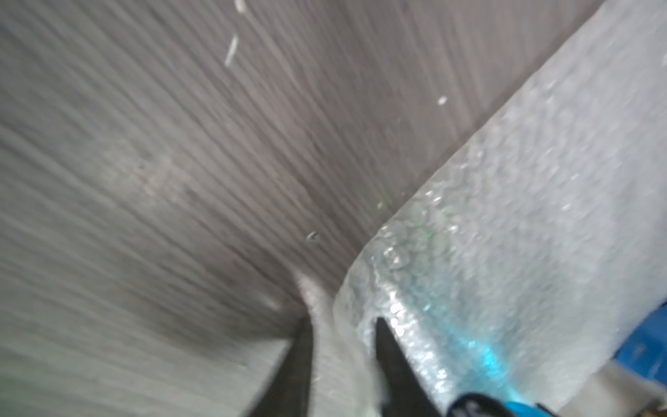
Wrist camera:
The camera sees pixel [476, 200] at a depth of 10 cm.
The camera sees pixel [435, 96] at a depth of 8 cm.
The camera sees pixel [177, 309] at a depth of 7 cm.
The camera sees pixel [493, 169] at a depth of 10 cm.
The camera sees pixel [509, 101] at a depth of 9 cm.
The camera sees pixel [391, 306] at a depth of 10 cm.
